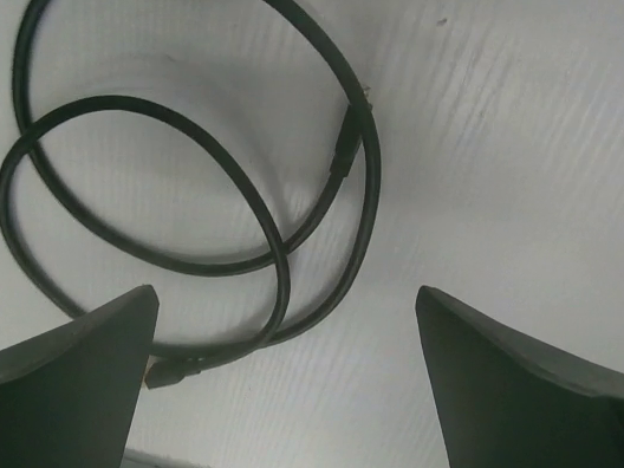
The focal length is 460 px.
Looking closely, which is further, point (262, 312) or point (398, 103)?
point (262, 312)

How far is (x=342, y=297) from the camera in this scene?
0.21m

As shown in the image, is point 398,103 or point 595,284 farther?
point 595,284

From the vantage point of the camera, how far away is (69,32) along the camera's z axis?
0.17 metres

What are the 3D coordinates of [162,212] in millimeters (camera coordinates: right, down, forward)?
(-66, -10, 199)

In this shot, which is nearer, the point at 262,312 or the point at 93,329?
the point at 93,329

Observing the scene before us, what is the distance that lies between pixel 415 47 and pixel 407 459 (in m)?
0.22

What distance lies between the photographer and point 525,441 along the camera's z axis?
83 millimetres

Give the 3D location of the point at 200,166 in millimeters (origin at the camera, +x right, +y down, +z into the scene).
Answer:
(-47, -29, 190)

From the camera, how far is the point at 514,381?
0.286ft

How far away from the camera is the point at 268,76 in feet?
0.57

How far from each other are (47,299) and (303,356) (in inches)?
5.19

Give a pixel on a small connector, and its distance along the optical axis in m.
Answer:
(174, 371), 0.232 m

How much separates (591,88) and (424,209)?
75 millimetres

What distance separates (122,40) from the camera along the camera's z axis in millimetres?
170

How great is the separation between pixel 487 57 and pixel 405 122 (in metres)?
0.04

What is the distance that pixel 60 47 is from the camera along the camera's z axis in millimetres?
171

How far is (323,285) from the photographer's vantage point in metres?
0.21
